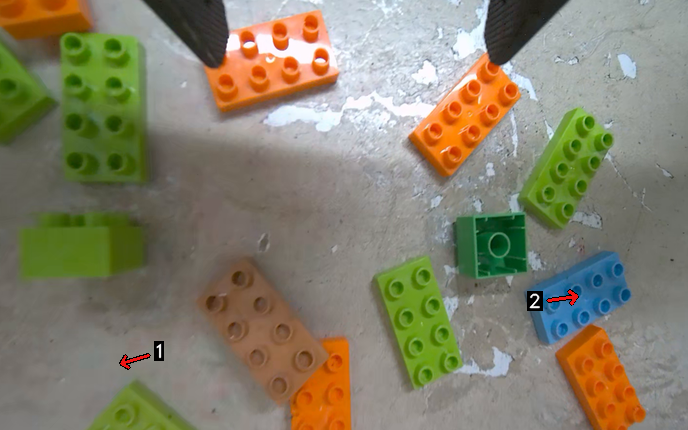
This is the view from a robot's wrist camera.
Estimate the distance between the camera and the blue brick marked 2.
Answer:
19 centimeters
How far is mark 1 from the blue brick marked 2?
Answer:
25 centimeters
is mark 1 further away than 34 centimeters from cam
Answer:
No
